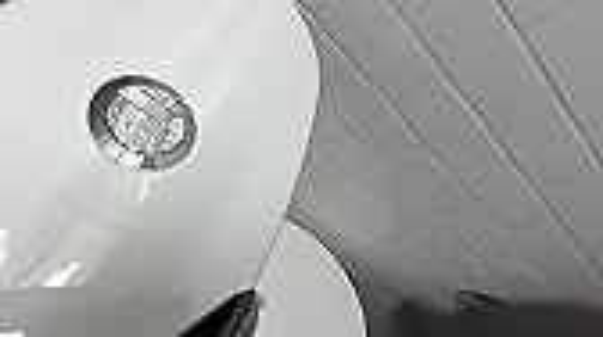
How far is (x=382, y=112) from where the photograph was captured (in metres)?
0.454

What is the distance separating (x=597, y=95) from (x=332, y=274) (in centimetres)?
55.2

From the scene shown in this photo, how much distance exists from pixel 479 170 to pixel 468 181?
0.089ft

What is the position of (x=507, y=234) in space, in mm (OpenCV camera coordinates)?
(366, 100, 553)

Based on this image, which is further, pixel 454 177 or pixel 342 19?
pixel 454 177

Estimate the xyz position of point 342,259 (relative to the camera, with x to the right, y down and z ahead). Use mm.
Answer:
(117, 210, 817)

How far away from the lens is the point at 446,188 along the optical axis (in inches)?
20.46

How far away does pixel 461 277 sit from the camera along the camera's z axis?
2.303 feet

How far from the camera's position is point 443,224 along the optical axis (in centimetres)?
58.8

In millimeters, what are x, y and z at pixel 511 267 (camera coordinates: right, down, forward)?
(415, 173, 615)

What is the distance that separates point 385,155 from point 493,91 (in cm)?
17.4

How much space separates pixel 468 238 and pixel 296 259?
1.110ft

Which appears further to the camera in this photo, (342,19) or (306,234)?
(306,234)

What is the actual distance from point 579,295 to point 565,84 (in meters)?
0.494

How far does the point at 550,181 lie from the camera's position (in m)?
0.448

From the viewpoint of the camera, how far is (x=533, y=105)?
379mm

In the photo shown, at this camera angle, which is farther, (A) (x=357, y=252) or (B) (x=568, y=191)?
(A) (x=357, y=252)

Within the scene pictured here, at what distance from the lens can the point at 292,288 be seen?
0.656m

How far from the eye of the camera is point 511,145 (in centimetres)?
42.7

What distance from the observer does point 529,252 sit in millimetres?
569

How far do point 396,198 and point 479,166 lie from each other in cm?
15.1

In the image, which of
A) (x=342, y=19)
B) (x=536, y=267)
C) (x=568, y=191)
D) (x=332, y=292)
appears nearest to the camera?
(x=342, y=19)

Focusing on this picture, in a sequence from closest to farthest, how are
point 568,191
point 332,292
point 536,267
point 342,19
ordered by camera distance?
1. point 342,19
2. point 568,191
3. point 536,267
4. point 332,292
